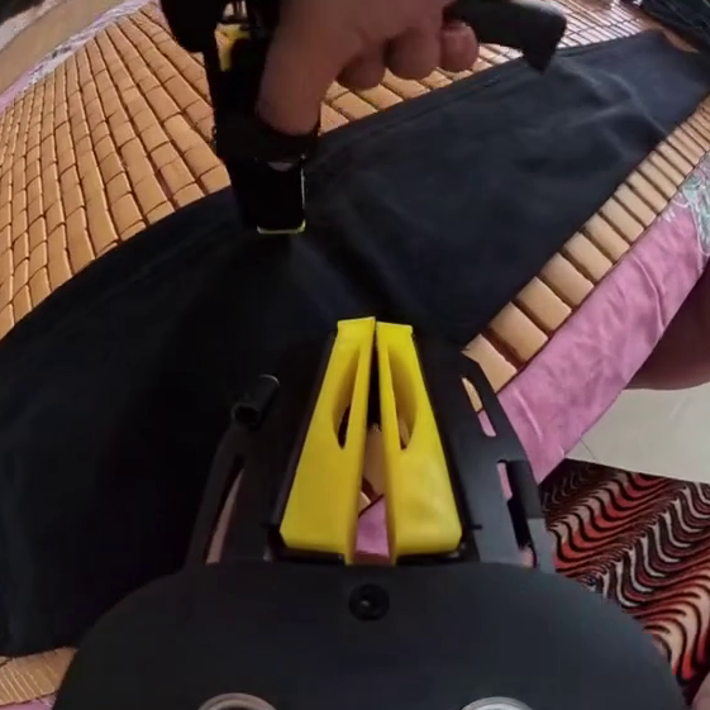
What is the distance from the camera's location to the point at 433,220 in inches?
7.97

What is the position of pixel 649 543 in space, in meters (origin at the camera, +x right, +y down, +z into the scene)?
(0.228, 0.157, 0.200)

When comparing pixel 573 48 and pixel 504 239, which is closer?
pixel 504 239

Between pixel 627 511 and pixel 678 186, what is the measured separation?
0.298 meters

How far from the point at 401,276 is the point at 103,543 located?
9.32 inches

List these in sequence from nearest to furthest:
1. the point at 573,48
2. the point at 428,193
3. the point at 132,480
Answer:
the point at 132,480 < the point at 428,193 < the point at 573,48

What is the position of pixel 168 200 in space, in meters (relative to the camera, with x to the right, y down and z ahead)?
(-0.149, -0.118, 0.243)

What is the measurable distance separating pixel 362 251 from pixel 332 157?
0.275ft

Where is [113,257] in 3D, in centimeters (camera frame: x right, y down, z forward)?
(-17.9, -6.7, 22.1)

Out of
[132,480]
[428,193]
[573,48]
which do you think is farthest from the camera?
[573,48]

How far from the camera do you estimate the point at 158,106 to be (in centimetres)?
29.2

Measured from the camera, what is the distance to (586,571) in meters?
0.228

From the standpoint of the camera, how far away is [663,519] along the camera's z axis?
20.7 cm

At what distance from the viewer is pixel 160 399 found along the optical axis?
187 millimetres

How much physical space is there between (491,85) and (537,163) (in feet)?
0.323

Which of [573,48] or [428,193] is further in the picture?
[573,48]

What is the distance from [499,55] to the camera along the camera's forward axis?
0.843 ft

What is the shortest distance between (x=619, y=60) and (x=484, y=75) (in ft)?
0.686

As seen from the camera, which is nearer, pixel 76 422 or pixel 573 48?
pixel 76 422

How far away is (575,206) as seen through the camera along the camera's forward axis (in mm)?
198

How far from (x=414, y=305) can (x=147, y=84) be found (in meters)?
0.432

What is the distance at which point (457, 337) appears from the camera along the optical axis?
18.4 centimetres

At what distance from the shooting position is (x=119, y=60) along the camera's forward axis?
1.133 feet
